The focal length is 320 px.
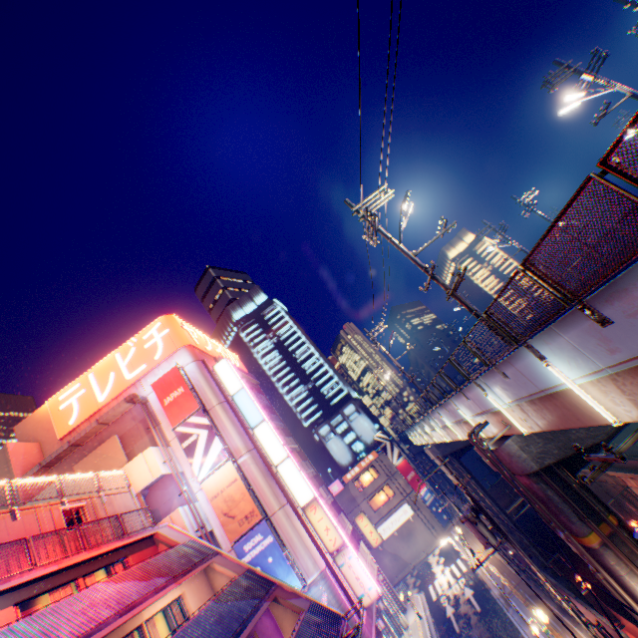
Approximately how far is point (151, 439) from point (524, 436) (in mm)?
25481

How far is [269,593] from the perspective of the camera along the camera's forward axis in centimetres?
1599

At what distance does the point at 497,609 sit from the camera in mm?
21688

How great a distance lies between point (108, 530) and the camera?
15.6m

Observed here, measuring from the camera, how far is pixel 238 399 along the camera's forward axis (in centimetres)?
2712

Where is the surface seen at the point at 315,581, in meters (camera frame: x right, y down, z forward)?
(-0.22, 16.53, 20.08)

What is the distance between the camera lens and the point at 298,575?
20.3m

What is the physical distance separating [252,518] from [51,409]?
20813 millimetres

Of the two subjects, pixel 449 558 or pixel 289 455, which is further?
pixel 449 558

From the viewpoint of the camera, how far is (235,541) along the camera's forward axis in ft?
70.8

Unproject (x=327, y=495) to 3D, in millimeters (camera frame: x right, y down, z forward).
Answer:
(883, 18443, 33250)

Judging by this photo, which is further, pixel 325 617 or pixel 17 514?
pixel 325 617

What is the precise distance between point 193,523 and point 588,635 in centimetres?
2185

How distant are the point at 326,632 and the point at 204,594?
22.3 ft

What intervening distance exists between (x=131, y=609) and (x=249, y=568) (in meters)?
7.21

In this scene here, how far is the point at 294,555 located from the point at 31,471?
67.3 ft

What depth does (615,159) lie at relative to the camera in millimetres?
4133

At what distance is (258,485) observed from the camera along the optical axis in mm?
22719

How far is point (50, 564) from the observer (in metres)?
12.5

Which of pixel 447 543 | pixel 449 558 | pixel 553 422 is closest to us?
pixel 553 422

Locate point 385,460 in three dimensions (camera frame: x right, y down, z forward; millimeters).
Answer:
(9287, 19760, 44688)

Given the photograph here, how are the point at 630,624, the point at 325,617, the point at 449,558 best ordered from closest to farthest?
the point at 325,617 → the point at 630,624 → the point at 449,558

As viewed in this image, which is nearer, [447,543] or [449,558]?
[449,558]
